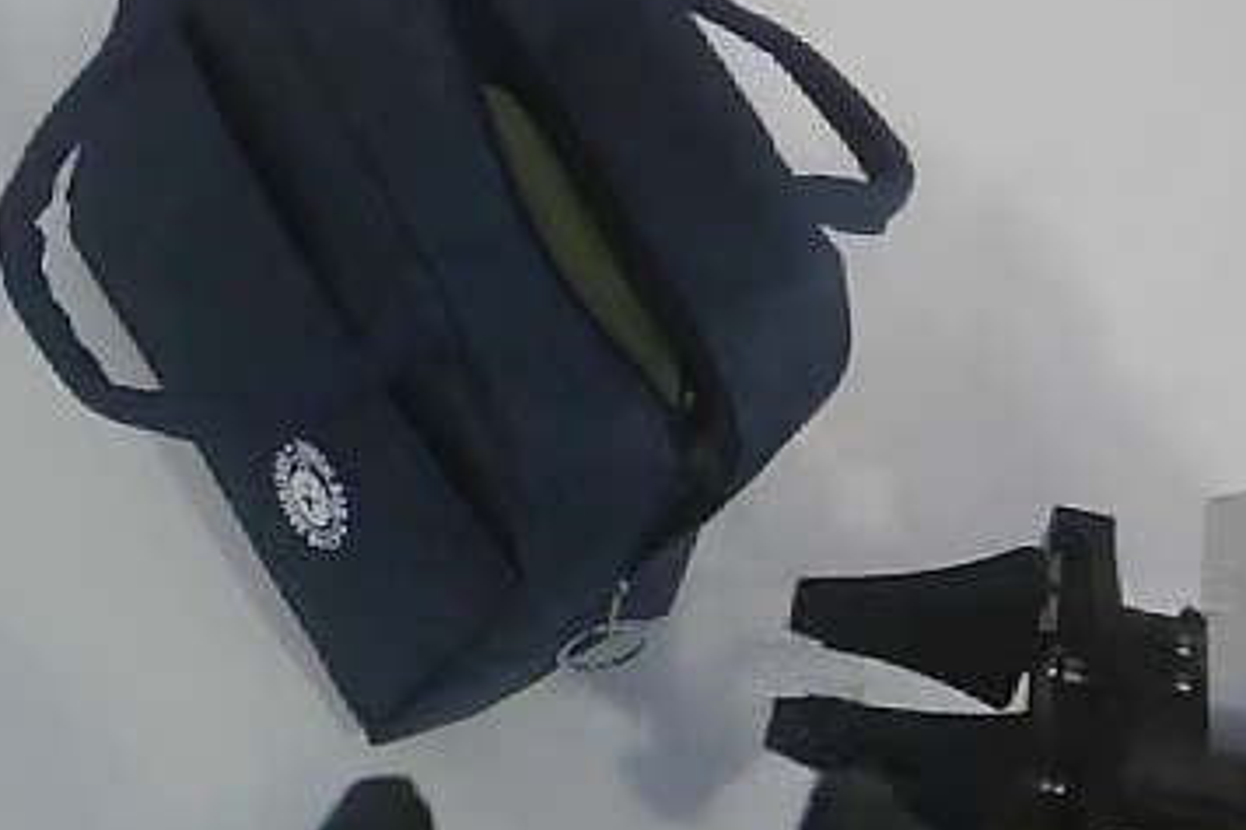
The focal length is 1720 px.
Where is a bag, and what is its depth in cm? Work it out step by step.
Location: (463, 260)
Edges: (117, 15), (725, 499)
Apparent size = sqrt((725 - 117)^2 + (499 - 15)^2) = 777 px
Actual size: about 21.5 cm
Depth = focal length * actual size / apparent size = 1720 * 21.5 / 777 = 47.6 cm
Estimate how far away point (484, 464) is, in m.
0.454
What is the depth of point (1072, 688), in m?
0.429
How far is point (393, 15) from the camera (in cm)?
45.7
